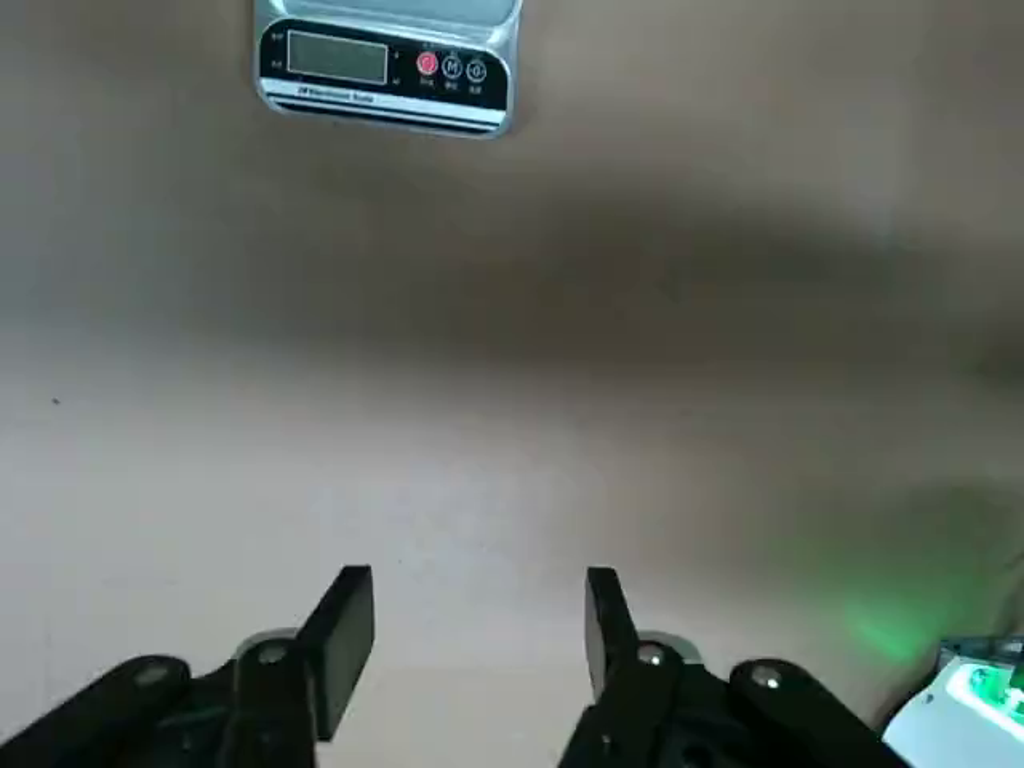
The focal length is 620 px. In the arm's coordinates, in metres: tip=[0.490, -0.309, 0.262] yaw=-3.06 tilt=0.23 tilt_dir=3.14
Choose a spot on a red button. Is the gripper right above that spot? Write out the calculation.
Red button: at (428, 60)
Spot straight below the gripper: (418, 412)
Offset right in the picture ≈ 0.010 m
Offset up in the picture ≈ 0.214 m
Picture right, in the arm's axes = (cos(yaw), sin(yaw)) = (cos(-3.06), sin(-3.06)) = (-0.997, -0.082)
Picture up, in the arm's axes = (-sin(yaw), cos(yaw)) = (0.082, -0.997)
Move = offset right × picture right + offset up × picture up = 0.010 × (-0.997, -0.082) + 0.214 × (0.082, -0.997) = (0.008, -0.214) m
New position = tip + move = (0.490, -0.309) + (0.008, -0.214) = (0.498, -0.523) m
Length of the move = √(0.008² + (-0.214)²) = 0.214 m
Lined up (within 0.02 m)? 0.214 ≥ 0.02, so no
